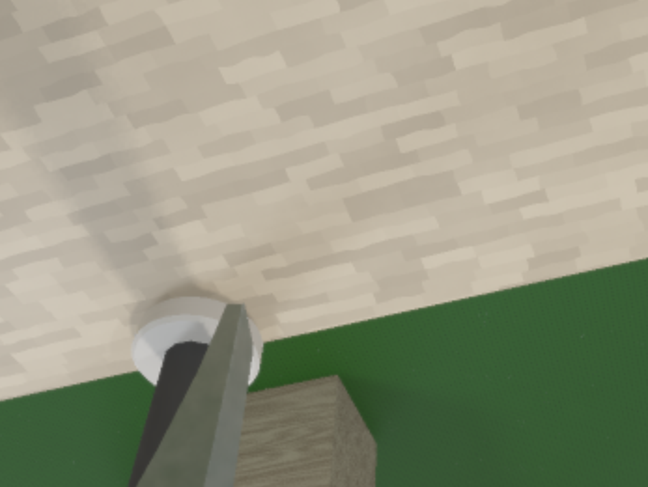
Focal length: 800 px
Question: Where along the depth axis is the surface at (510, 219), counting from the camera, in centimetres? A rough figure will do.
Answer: 49cm

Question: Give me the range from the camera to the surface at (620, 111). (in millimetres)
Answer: 437mm

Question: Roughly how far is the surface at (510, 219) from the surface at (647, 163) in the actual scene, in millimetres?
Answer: 87mm

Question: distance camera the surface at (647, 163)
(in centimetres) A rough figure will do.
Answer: 46cm

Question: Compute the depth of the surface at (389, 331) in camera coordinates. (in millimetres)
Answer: 1549mm

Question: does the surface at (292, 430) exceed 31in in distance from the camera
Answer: Yes

